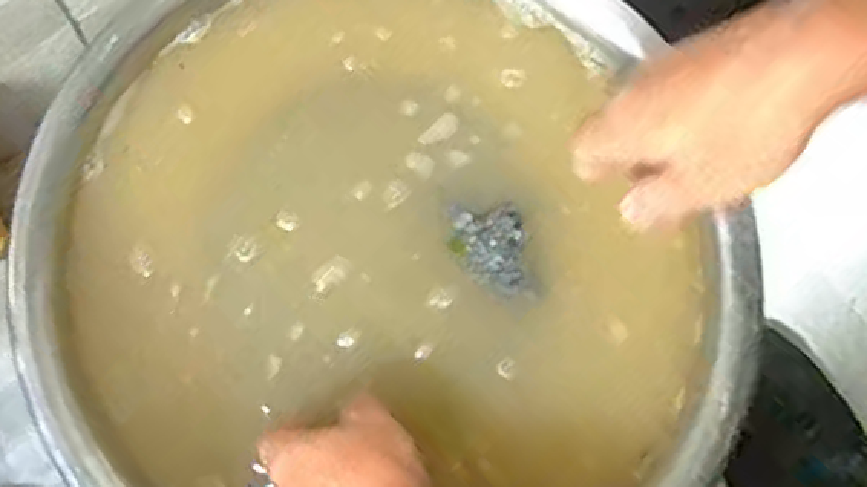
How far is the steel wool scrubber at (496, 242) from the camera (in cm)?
59.6
